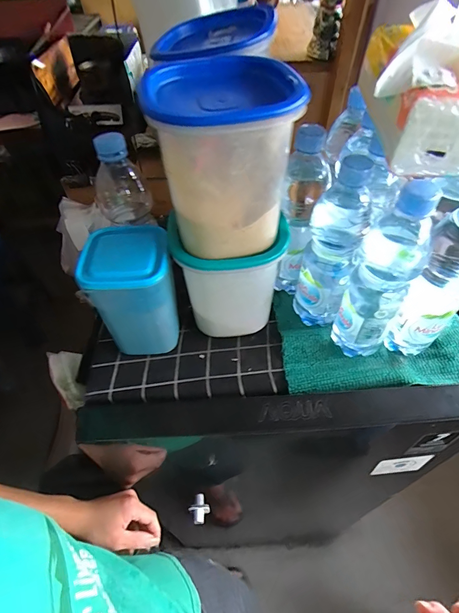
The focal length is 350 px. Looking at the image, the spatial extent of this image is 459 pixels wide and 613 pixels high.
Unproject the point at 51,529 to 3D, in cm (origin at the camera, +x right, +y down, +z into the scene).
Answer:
(-14.4, 18.0, 28.3)

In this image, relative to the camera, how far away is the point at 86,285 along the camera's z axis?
366 millimetres

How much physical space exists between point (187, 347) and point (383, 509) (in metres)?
1.18

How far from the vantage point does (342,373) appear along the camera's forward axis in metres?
0.45

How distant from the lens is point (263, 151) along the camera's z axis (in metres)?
0.29

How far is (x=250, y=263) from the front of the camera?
1.221 feet

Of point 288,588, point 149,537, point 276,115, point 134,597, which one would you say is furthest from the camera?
point 288,588

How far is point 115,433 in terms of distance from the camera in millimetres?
411

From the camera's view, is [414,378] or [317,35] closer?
[414,378]

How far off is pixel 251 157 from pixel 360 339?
262mm

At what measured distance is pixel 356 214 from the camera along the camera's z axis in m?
0.38

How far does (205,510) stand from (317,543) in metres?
0.78

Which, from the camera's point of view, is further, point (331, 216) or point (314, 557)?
point (314, 557)

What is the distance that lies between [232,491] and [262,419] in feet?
3.54

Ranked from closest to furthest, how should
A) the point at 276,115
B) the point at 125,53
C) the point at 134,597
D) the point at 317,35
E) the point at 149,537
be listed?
the point at 276,115 → the point at 134,597 → the point at 149,537 → the point at 317,35 → the point at 125,53

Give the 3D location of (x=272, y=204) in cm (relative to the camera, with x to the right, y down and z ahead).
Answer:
(4.2, -10.0, 34.4)

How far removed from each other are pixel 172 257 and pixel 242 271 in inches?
3.17

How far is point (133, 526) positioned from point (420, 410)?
0.45 meters

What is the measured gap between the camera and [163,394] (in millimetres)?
450

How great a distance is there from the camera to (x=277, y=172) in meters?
0.31

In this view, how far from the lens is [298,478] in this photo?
127.7 centimetres

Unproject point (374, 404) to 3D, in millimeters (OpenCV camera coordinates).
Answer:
(175, 119, 424)

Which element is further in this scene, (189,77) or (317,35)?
(317,35)
